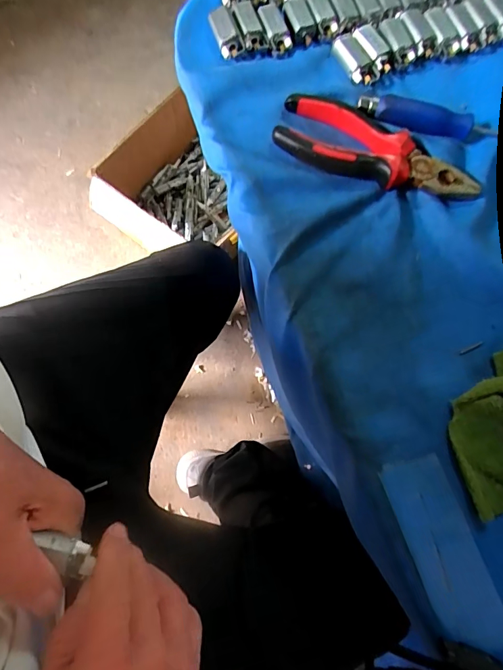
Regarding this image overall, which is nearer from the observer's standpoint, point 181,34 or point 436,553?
point 436,553

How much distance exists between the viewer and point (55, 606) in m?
0.221

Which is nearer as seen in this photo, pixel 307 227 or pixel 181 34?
pixel 307 227

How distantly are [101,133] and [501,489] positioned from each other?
1.136 metres

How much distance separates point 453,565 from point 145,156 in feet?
3.042

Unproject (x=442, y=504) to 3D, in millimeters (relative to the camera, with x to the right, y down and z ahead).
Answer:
(120, 107, 257)

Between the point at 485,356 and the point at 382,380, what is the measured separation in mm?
78

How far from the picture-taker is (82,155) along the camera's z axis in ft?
3.347

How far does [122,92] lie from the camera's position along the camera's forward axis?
109.6 centimetres

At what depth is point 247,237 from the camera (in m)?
0.313

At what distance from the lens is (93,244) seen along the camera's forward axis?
100.3 cm

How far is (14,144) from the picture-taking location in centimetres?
101.3

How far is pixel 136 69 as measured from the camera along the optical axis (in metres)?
1.125

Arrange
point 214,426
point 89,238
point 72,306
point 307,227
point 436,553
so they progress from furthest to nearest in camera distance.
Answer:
point 89,238 → point 214,426 → point 72,306 → point 307,227 → point 436,553

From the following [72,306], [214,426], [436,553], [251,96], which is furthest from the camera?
[214,426]

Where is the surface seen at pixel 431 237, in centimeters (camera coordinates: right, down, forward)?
(13.5, -7.3, 30.6)

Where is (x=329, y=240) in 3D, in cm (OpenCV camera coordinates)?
(5.8, -7.0, 30.1)

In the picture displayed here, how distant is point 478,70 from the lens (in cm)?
35.9

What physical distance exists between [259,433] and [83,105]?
3.158 ft

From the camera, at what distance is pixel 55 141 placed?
3.355ft

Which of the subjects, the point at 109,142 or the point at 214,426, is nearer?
the point at 214,426

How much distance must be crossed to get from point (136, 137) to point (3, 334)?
64.6 centimetres

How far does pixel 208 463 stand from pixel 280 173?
58.6 cm
